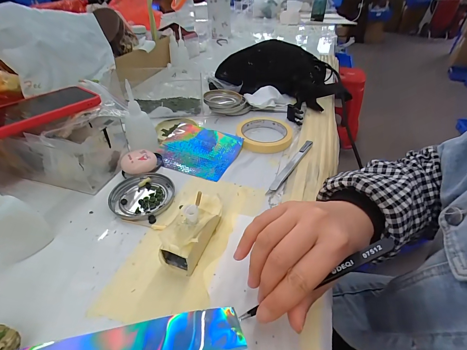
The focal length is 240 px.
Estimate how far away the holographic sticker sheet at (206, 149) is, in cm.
39.0
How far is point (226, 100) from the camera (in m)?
0.492
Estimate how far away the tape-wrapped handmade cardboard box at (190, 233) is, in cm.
25.4
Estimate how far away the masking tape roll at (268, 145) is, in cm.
42.3
